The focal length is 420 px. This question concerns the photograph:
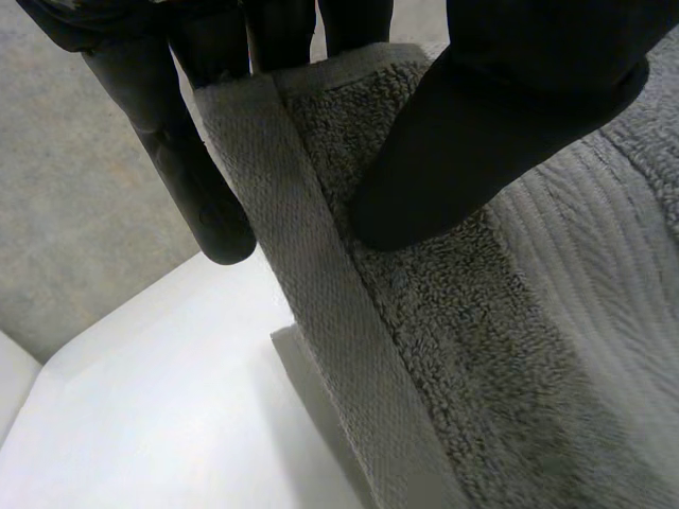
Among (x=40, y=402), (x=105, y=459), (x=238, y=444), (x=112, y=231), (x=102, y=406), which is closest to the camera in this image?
(x=238, y=444)

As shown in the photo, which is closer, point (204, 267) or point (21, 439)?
point (21, 439)

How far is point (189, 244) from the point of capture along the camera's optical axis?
2.081ft

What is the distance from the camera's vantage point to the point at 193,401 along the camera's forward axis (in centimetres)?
32.8

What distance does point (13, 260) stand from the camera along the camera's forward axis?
55.5cm

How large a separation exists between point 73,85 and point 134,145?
9.7cm

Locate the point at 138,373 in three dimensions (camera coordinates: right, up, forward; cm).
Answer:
(-20.1, -11.5, 41.2)

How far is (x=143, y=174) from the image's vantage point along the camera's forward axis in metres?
0.586

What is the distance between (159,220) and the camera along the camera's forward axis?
0.610 m

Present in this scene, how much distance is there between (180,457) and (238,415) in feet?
0.154

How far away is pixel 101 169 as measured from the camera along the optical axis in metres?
0.565

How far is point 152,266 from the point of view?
0.624 m

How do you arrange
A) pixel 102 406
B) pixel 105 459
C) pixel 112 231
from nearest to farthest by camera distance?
pixel 105 459
pixel 102 406
pixel 112 231

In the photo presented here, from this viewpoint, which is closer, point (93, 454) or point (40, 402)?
point (93, 454)

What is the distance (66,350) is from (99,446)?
0.300 m

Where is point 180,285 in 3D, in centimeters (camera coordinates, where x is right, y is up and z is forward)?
(-21.5, -3.7, 56.0)

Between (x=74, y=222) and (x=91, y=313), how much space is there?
0.137m

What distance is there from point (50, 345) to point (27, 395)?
0.320 ft

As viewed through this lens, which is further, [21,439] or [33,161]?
[33,161]

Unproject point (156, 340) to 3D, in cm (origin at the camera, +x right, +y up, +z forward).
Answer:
(-20.1, -9.1, 45.3)

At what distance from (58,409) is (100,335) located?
139 mm

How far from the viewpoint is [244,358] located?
0.341 m

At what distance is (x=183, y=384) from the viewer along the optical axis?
35.7 centimetres
